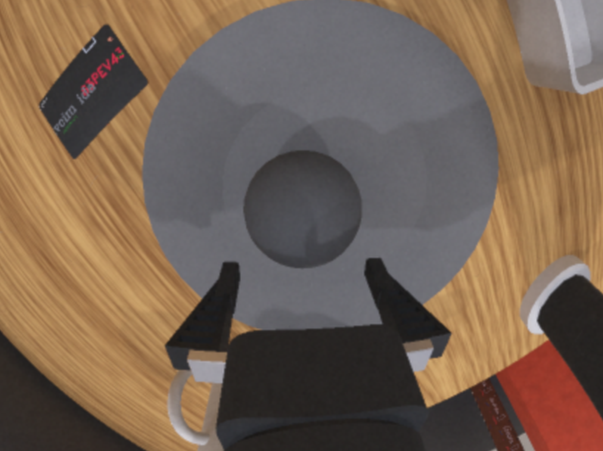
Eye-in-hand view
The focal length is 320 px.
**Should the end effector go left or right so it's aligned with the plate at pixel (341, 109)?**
Right.

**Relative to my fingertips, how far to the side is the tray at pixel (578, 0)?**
Right: 21.8 cm.

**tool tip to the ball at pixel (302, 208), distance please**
5.2 cm.

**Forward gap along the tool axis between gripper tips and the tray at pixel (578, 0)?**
3.4 cm.

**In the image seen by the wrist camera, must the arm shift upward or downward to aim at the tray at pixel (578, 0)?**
Up.

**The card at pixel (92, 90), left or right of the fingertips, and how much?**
Left: 13.9 cm.

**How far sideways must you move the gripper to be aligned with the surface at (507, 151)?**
Right: 15.1 cm.

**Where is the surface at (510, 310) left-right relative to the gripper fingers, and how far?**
Right: 21.2 cm.

